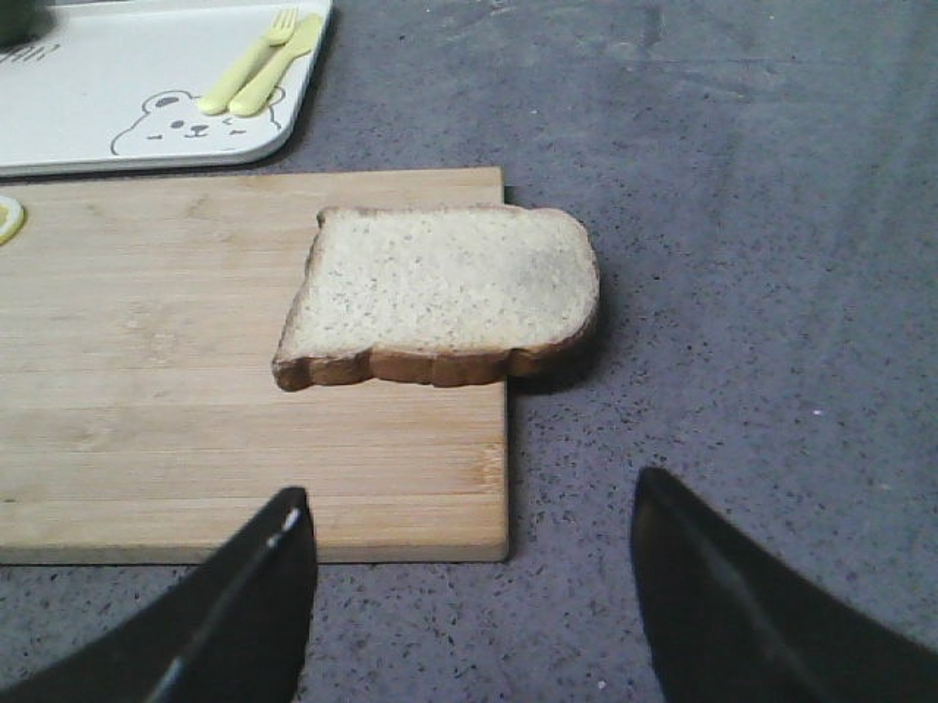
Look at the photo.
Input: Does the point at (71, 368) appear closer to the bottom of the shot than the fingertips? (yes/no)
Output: No
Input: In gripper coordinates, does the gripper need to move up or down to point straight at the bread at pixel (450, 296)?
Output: Down
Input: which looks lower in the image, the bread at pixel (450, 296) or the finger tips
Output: The finger tips
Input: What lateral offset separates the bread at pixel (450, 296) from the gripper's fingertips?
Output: 11 mm to the left
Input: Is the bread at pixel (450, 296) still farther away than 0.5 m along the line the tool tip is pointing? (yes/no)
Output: No
